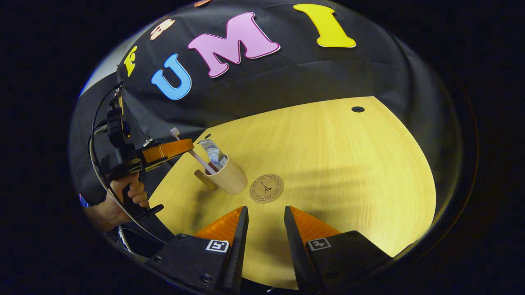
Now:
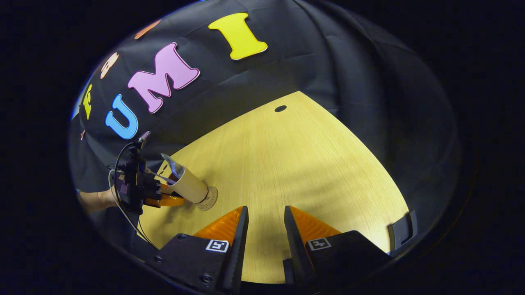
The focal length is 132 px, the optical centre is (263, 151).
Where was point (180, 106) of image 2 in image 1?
[247, 77]
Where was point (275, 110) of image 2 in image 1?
[352, 108]
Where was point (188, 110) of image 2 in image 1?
[255, 83]
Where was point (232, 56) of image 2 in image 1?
[318, 42]
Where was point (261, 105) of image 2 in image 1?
[334, 98]
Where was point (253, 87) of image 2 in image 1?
[333, 79]
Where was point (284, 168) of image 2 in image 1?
[365, 173]
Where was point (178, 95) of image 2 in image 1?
[248, 64]
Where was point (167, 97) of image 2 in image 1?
[235, 64]
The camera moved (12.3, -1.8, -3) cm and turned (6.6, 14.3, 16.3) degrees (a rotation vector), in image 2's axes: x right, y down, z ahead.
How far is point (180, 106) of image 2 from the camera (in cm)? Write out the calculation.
In image 1: (247, 77)
Lens distortion: too large to triangulate
Depth by eye ~ 53.6 cm
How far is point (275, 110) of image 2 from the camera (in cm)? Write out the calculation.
In image 1: (352, 108)
Lens distortion: too large to triangulate
Depth by eye ~ 52.3 cm
